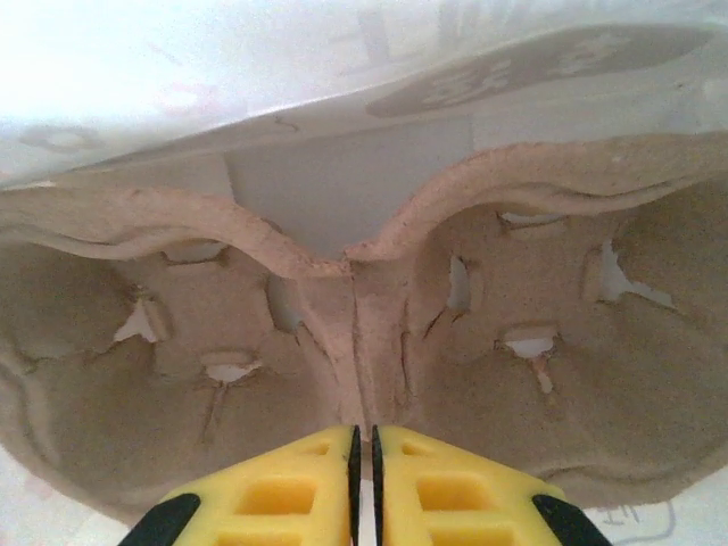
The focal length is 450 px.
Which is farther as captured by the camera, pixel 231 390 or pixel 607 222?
pixel 231 390

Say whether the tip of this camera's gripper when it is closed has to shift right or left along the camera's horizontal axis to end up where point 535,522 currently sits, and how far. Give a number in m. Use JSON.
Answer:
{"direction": "right", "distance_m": 0.021}

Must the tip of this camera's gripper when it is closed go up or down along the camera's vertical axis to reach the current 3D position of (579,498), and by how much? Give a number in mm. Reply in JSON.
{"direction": "down", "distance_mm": 30}

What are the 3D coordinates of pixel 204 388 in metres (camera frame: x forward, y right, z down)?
(0.161, -0.058, 0.040)

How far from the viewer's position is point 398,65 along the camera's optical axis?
13.3 centimetres

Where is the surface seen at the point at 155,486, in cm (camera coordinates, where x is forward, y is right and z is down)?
(13.7, -6.5, 6.4)

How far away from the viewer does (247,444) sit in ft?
0.48

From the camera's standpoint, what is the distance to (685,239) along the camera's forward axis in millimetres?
127

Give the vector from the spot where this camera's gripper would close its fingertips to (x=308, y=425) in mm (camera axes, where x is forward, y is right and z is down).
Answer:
(56, -19, 14)

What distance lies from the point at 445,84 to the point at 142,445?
14.8 centimetres

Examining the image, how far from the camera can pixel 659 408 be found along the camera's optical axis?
0.13 m

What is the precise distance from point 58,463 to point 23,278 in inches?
2.10

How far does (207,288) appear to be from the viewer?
15.3 cm

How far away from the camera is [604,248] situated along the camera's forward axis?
0.15 m

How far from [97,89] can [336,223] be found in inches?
3.48

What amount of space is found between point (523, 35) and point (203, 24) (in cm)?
9.5

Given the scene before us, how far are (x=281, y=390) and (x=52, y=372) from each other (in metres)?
0.07

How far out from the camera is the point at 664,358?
0.14 metres

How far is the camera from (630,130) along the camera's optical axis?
13.4 cm

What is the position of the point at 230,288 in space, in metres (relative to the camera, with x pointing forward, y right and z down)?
(0.153, -0.046, 0.004)

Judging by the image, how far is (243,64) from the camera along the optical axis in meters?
0.14

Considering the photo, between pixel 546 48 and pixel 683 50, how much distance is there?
3.8cm

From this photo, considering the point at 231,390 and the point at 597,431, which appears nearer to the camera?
the point at 597,431

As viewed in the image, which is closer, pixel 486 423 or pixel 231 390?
pixel 486 423

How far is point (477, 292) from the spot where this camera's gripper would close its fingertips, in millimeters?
75
